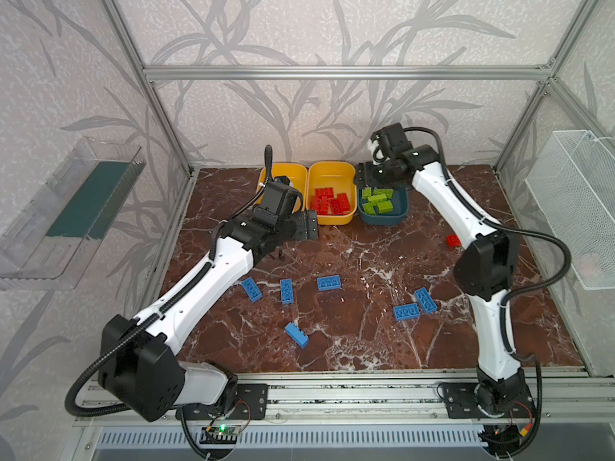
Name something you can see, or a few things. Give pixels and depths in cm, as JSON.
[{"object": "teal bin", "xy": [392, 218], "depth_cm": 108.0}]
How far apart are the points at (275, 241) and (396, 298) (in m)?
0.471
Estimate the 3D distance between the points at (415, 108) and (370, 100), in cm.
15.4
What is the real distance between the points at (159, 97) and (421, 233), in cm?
92.8
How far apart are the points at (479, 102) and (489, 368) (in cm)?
79.1
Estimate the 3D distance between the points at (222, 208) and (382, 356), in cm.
68.2
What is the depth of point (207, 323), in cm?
87.0
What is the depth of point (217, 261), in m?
0.507
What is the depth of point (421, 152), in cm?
67.5
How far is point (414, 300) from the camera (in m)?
0.907
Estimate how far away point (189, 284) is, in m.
0.470
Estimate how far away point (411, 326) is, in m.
0.864
